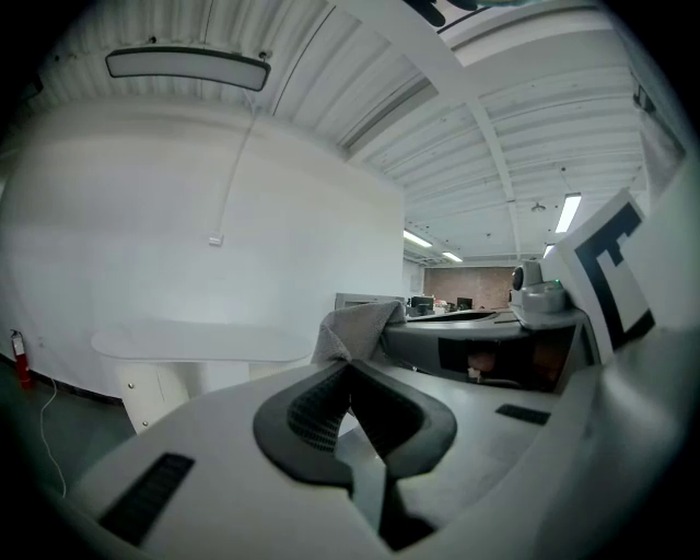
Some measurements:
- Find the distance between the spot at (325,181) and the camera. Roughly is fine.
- Roughly 1.5 metres
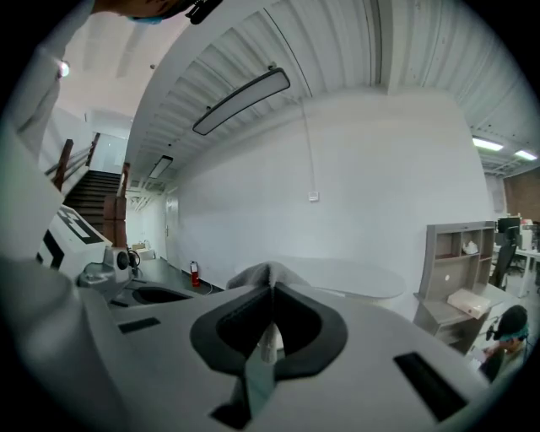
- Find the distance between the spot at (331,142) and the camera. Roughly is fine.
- Roughly 1.1 metres
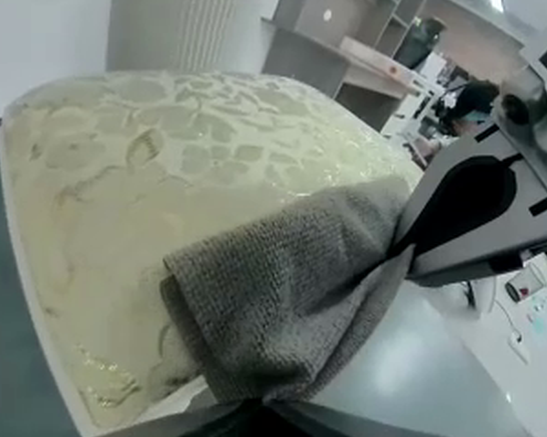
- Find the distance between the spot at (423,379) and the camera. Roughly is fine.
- Roughly 0.6 metres
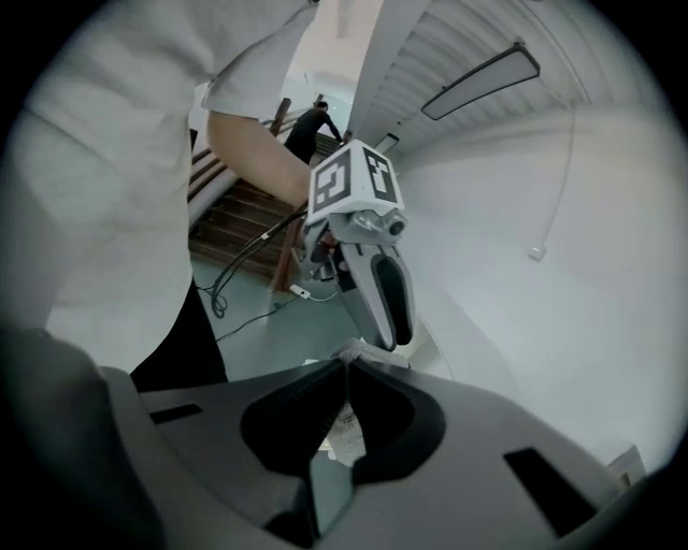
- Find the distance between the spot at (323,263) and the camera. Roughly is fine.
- Roughly 0.2 metres
